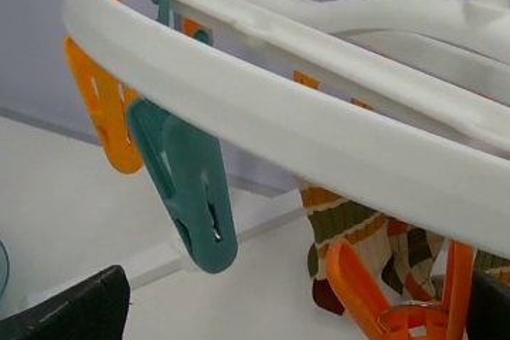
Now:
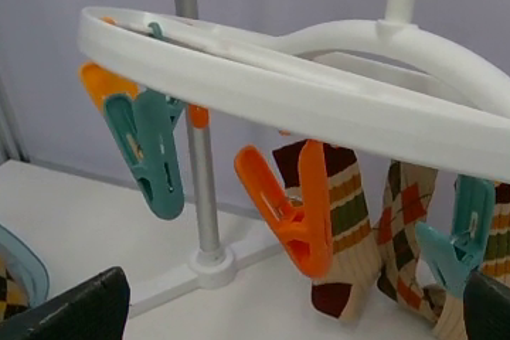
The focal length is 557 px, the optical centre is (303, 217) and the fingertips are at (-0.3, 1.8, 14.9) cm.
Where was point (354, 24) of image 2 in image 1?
[432, 1]
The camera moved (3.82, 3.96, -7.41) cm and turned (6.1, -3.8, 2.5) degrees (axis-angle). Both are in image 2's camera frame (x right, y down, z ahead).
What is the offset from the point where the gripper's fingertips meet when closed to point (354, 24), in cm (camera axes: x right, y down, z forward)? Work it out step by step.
In image 1: (432, 1)
Lens distortion: small
Corrected for the turn = (432, 1) rotated by (-6.1, 3.8, -2.5) degrees = (458, 58)
Shift in x = 458 - 354 = 104 px
Pixels from centre = 458 - 303 = 155 px
Depth = (focal length * move right - pixels from centre * move ahead) / shift = (557 * 3.82 - 155 * (-7.41)) / 104 = (2127.74 - (-1148.55)) / 104 = 3276.29 / 104 = 31.5 cm
Right of the camera = (x - centre x) * depth / focal length = (354 - 303) * 31.5 / 557 = 2.9 cm
Down from the camera = (y - centre y) * depth / focal length = (24 - 217) * 31.5 / 557 = -10.9 cm
From the fingertips = (right, down, depth) - fingertips = (2.9, -10.9, 31.5) - (-0.3, 1.8, 14.9) = (3.2, -12.7, 16.6) cm
Would closing now pinch that exact spot? no
